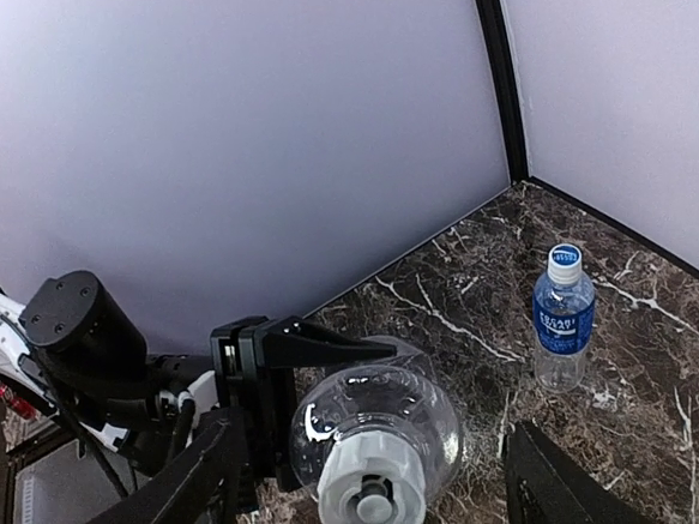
1. Moving the bottle @ (564, 293) which way, left or right, would make it less off-centre in the picture?
Left
2. Assuming identical actual sizes, which would cover fewer pixels: the white cap @ (377, 457) or the bottle @ (564, 293)?
The bottle
3. Which of the bottle @ (564, 293) or the white cap @ (377, 457) would a wiper moving upward from the image's bottom border reach sooner?
The white cap
4. A gripper heading camera-right to come level with the bottle @ (564, 293) halts here. Which error is this, overshot or stopped short?
Stopped short
5. Judging sizes from this photo as if everything were the same distance away, would you underestimate or overestimate the size of the bottle @ (564, 293) relative to the white cap @ (377, 457)?
Underestimate
6. Discarding the one that sits higher in the picture, which of the white cap @ (377, 457) or the bottle @ (564, 293) is kept?
The white cap
